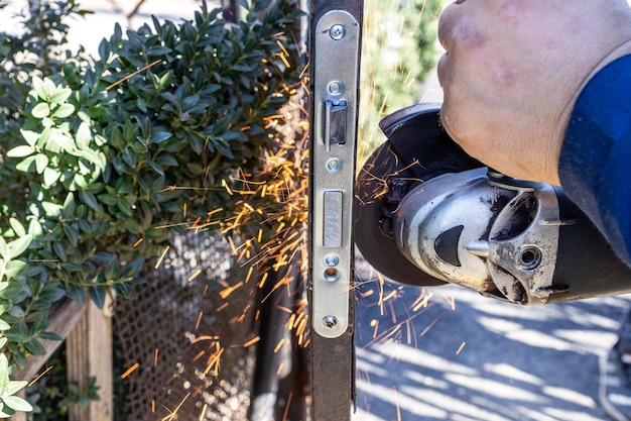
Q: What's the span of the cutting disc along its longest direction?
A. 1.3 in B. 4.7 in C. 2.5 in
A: B.
